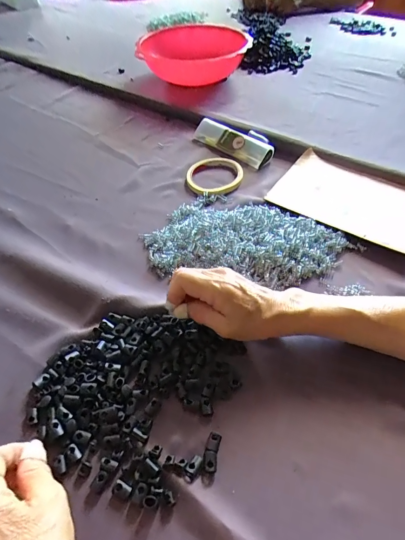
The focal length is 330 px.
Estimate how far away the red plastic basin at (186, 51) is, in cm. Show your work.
Endpoints: (135, 45), (252, 45)
Physical span ≈ 26.5 cm
Apparent span = 252 - 135 = 117 px
Depth = focal length × physical span / apparent span = 330 × 26.5 / 117 = 74.7 cm
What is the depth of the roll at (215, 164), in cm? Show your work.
Endpoints: (185, 176), (243, 176)
Physical span ≈ 9.2 cm
Apparent span = 243 - 185 = 58 px
Depth = focal length × physical span / apparent span = 330 × 9.2 / 58 = 52.3 cm
